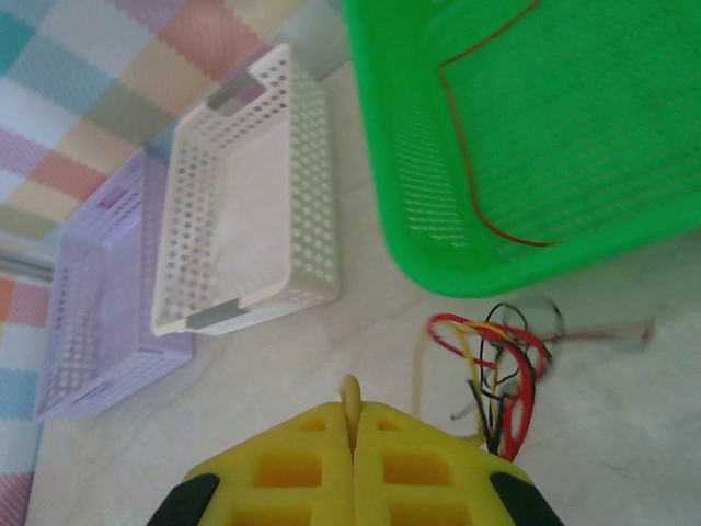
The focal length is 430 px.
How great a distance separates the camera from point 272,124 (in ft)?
1.867

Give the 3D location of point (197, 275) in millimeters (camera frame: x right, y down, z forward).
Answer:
(-182, 14, 529)

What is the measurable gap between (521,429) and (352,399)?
0.250 metres

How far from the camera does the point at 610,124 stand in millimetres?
314

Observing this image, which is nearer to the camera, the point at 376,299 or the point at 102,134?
the point at 376,299

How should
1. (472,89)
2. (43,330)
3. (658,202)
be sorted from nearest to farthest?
(658,202) < (472,89) < (43,330)

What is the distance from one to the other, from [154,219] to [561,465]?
534 mm

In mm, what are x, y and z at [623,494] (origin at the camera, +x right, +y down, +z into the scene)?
(164, 136, 252)

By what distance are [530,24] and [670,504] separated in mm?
377

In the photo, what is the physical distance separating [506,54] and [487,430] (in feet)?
1.058

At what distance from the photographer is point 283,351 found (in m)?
0.451

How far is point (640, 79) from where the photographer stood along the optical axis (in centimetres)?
31.1

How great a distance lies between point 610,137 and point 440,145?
5.10 inches

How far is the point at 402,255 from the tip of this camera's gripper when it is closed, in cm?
19.3

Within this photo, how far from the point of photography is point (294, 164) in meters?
0.406

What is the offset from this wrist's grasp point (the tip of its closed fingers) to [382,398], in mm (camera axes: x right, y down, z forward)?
(30, 78, 272)

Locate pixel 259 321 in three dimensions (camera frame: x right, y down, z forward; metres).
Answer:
(-0.094, 0.062, 0.469)

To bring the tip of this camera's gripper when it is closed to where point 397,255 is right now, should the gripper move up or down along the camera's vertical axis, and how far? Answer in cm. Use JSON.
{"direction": "up", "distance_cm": 4.1}

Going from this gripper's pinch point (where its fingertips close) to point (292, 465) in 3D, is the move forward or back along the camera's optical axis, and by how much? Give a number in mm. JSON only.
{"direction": "back", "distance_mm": 20}

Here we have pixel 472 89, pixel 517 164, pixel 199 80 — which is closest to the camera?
pixel 517 164

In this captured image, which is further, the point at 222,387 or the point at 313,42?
the point at 313,42

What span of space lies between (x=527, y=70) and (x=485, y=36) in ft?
0.214

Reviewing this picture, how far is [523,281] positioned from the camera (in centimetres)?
23.1

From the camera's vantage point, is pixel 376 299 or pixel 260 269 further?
pixel 260 269

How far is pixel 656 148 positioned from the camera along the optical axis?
291mm

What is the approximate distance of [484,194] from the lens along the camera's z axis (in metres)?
0.359

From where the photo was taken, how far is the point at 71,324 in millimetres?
671
